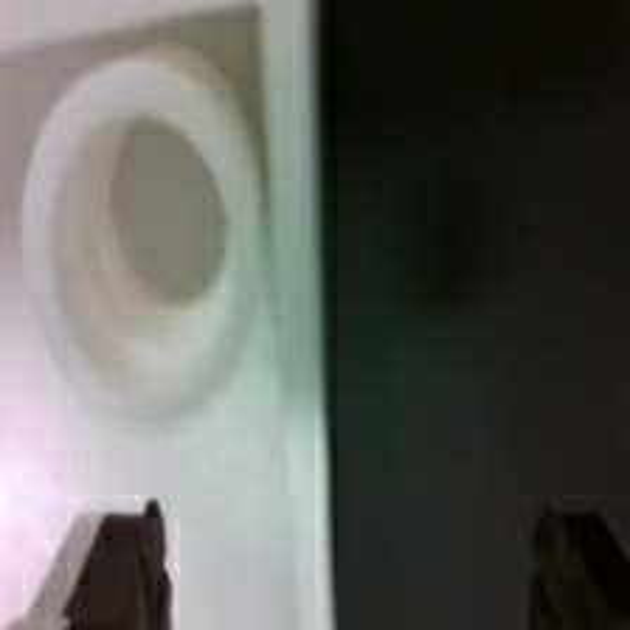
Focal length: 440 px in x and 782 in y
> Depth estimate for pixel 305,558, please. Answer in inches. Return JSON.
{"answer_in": 4.5}
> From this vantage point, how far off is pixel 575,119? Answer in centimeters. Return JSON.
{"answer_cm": 9.5}
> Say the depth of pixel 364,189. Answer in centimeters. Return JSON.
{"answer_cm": 9.4}
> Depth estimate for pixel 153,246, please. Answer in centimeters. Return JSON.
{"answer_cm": 9.1}
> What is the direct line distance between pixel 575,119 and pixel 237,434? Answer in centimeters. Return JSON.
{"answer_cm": 8.4}
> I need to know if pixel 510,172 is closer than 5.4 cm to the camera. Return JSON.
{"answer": false}
